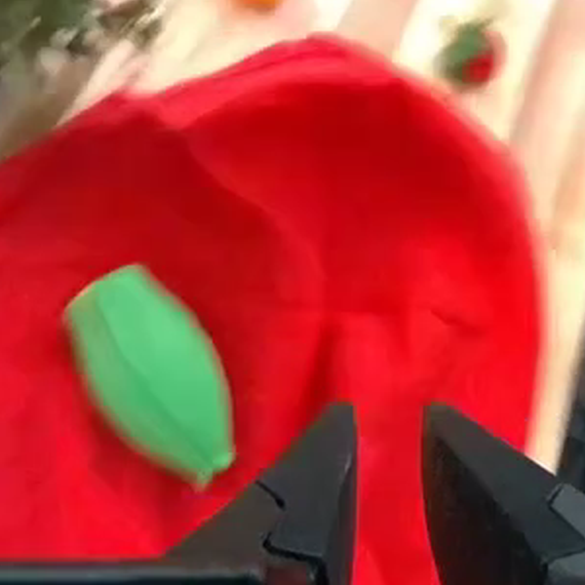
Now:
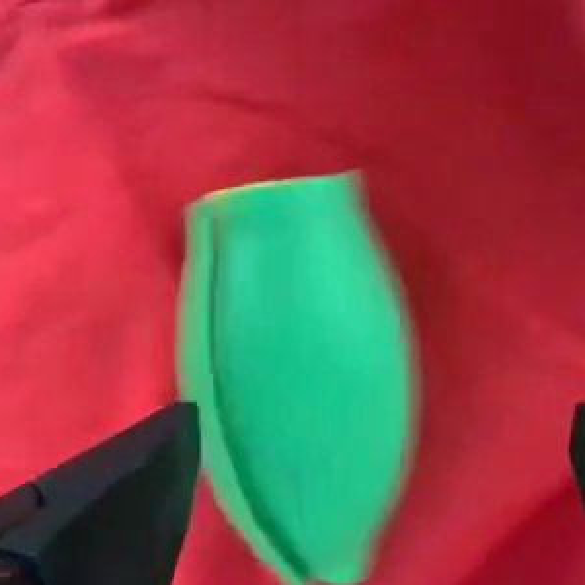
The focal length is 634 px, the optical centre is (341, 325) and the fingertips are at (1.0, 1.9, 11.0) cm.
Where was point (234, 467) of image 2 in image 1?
[160, 413]
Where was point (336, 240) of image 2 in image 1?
[147, 294]
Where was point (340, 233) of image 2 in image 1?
[147, 291]
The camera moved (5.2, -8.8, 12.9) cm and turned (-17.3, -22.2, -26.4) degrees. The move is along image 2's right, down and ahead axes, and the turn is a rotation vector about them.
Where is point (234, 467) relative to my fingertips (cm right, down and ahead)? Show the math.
In image 1: (160, 413)
Lens distortion: small
Without the rotation = (160, 413) rotated by (17.3, 22.2, 26.4) degrees = (427, 192)
Parallax in y = 192 - 467 = -275 px
Pixels from centre = 192 - 325 = -133 px
Depth = (focal length * move down - pixels from centre * move ahead) / parallax = (634 * (-8.8) - (-133) * 12.9) / (-275) = (-5579.2 - (-1715.7)) / (-275) = -3863.5 / (-275) = 14.0 cm
Right of the camera = (x - centre x) * depth / focal length = (234 - 341) * 14.0 / 634 = -2.4 cm
Down from the camera = (y - centre y) * depth / focal length = (467 - 325) * 14.0 / 634 = 3.1 cm
Offset = (right, down, depth) - fingertips = (-2.4, 3.1, 14.0) - (1.0, 1.9, 11.0) = (-3.4, 1.2, 3.0) cm
Would the fingertips close on that exact spot? no
